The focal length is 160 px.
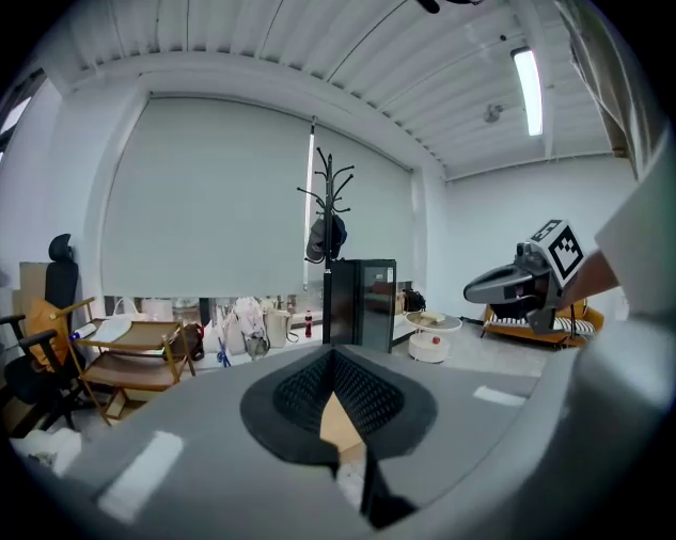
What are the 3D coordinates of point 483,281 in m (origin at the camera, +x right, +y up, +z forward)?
(0.218, -0.017, 0.196)

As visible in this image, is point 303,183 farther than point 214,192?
Yes

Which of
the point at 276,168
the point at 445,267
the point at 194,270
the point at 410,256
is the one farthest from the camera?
the point at 445,267

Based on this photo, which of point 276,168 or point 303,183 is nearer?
point 276,168

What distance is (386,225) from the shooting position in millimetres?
2015

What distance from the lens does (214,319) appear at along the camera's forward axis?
3.481 ft

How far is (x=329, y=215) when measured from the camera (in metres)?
0.943

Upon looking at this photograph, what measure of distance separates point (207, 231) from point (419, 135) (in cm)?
291.0

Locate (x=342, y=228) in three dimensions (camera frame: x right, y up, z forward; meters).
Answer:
(0.027, 0.255, 0.977)

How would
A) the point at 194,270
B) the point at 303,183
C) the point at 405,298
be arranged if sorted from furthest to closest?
the point at 405,298
the point at 303,183
the point at 194,270

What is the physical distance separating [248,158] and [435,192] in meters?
2.832

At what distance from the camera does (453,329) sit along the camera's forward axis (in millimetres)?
1310

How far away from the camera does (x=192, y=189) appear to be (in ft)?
2.918

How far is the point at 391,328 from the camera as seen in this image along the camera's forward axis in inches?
46.64

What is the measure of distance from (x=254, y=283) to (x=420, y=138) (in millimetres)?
2949

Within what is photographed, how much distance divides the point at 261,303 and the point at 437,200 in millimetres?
3127

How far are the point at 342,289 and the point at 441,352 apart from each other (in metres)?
1.302

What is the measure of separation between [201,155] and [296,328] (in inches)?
68.90

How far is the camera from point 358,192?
1.747 metres

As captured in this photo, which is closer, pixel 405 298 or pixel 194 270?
pixel 194 270

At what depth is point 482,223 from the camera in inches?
91.18

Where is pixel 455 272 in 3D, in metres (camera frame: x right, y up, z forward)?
(2.265, -0.056, 2.727)

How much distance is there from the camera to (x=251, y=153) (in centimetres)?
110.6
